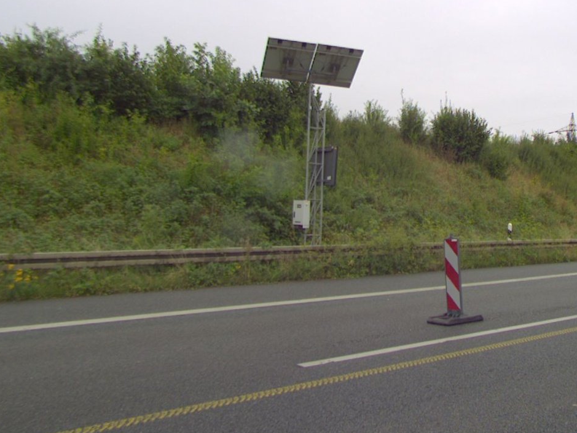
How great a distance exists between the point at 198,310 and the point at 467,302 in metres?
4.56

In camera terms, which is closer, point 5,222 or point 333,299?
point 333,299

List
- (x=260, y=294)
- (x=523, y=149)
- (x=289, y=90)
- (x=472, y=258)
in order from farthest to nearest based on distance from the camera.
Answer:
1. (x=523, y=149)
2. (x=289, y=90)
3. (x=472, y=258)
4. (x=260, y=294)

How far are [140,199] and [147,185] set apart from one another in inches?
41.1

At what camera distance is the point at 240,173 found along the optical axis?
21.1 m

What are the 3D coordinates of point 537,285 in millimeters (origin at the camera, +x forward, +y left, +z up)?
(12936, -5518, -1467)

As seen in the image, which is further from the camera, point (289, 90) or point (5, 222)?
point (289, 90)

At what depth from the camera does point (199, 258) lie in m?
13.6

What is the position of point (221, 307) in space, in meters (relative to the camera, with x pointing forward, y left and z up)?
(9.96, 1.04, -1.41)

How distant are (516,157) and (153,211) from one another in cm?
2609

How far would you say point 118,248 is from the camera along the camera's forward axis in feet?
46.2

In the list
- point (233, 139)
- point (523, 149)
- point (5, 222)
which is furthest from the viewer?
point (523, 149)

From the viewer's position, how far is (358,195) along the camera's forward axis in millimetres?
22791

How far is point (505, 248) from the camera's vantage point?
1963 centimetres

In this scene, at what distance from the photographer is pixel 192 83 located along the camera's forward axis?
75.5 ft

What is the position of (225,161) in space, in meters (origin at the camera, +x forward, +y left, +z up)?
(21.10, 2.07, 1.80)

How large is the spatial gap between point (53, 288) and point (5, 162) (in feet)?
24.1

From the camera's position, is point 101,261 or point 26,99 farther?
point 26,99

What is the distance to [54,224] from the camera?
1552cm

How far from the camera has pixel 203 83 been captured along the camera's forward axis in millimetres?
23512

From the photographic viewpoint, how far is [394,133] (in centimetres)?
3100

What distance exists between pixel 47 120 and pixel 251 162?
674cm

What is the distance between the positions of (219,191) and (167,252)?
669 centimetres
